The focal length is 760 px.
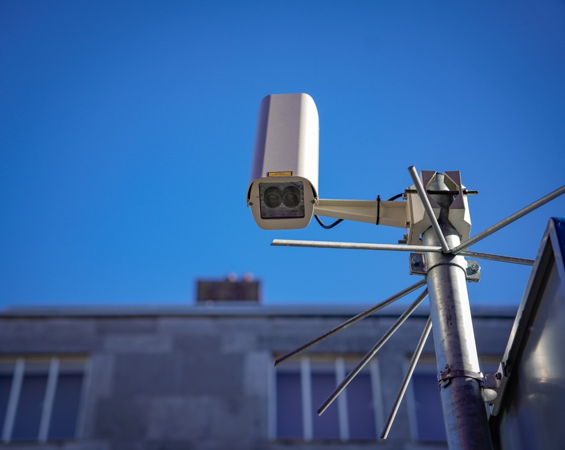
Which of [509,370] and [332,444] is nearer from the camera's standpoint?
[509,370]

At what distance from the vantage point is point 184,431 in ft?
49.1

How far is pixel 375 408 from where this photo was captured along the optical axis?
15.2 metres

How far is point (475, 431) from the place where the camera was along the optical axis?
13.6 ft

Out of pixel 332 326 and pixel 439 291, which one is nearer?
pixel 439 291

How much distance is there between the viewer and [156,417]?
15109 millimetres

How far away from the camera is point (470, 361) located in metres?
4.38

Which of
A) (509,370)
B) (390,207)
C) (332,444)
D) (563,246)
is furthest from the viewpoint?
(332,444)

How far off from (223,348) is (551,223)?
12444 mm

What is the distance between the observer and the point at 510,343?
15.0ft

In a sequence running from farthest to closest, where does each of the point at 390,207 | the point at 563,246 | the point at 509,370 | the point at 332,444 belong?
the point at 332,444 > the point at 390,207 > the point at 509,370 > the point at 563,246

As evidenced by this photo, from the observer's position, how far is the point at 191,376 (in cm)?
1552

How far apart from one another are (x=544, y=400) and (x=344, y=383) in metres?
1.37

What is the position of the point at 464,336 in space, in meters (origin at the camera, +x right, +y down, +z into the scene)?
(1.07, 0.65, 4.46)

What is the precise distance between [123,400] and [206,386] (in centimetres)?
168

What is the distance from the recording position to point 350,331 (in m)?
16.0

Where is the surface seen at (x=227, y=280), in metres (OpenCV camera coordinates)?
(-1.49, 1.51, 20.67)

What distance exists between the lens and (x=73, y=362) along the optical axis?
15.9 metres

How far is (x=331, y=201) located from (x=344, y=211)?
13cm

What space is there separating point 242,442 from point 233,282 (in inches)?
250

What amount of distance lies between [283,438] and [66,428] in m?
4.34

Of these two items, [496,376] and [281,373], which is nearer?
[496,376]

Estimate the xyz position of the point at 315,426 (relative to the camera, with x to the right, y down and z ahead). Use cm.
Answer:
(66, 401, 1506)
